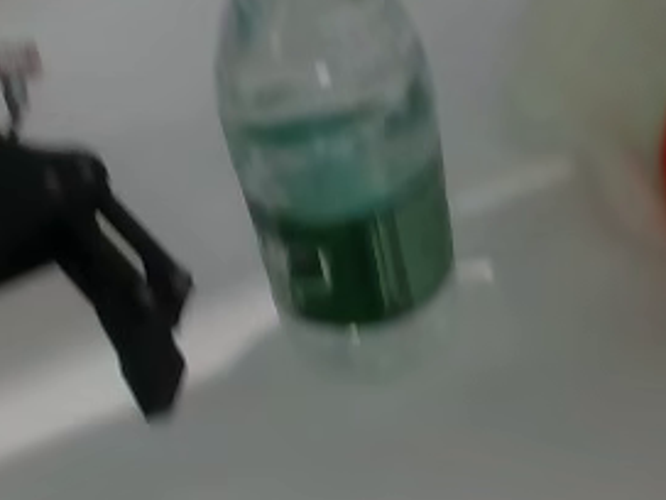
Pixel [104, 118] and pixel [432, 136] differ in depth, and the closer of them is pixel [432, 136].
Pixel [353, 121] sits 0.403m from the camera.
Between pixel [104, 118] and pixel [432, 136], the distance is 0.194m.
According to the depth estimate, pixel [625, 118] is 0.502m from the camera.
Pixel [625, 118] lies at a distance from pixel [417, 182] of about 0.109m.
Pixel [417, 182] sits 0.426m from the camera.
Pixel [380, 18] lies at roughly 0.394m from the camera.
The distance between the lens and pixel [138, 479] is 0.459m.
